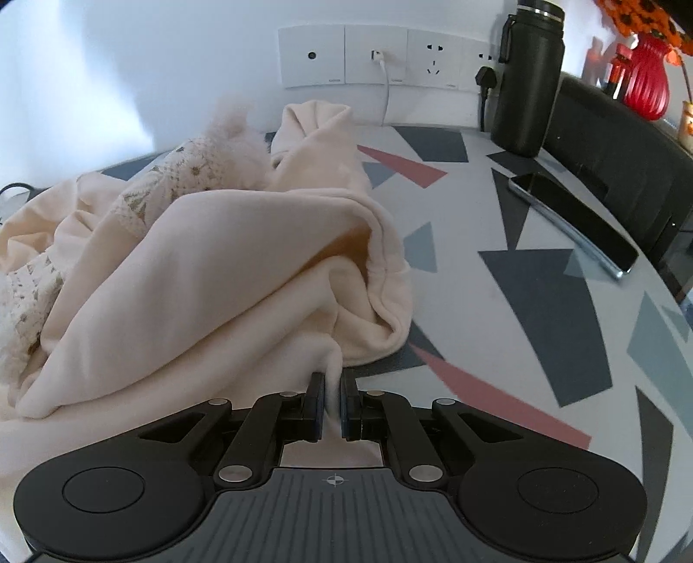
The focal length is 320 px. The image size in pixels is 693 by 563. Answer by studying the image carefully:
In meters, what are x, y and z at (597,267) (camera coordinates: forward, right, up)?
(0.240, 0.261, 0.034)

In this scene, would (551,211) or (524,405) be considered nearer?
(524,405)

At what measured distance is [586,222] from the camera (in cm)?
26.3

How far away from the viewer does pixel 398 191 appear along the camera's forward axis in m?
0.30

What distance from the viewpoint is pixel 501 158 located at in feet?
1.22

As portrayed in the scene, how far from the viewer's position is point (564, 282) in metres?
0.23

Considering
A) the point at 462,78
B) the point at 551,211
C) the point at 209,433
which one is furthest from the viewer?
the point at 462,78

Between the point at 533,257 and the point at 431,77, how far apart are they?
1.033 ft

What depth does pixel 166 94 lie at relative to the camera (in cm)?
33.8

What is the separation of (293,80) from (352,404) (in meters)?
0.43

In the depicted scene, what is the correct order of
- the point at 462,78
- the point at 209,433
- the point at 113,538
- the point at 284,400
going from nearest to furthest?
the point at 113,538 → the point at 209,433 → the point at 284,400 → the point at 462,78

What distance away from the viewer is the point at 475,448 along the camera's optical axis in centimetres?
6.1

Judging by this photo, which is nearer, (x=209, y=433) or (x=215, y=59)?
(x=209, y=433)

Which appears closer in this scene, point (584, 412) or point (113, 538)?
point (113, 538)

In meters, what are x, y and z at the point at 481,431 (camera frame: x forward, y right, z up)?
(0.073, 0.038, -0.034)

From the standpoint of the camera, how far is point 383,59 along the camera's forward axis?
1.144ft

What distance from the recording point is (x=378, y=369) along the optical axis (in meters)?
0.18

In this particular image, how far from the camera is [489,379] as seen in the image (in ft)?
0.58

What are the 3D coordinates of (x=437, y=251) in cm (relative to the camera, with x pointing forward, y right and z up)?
(24.7, 8.3, 4.0)

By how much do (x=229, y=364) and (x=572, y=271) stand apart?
28.6 centimetres

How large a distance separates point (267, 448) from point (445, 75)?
508mm

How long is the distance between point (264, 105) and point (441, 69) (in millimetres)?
261

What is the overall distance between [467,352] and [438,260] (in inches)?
3.20
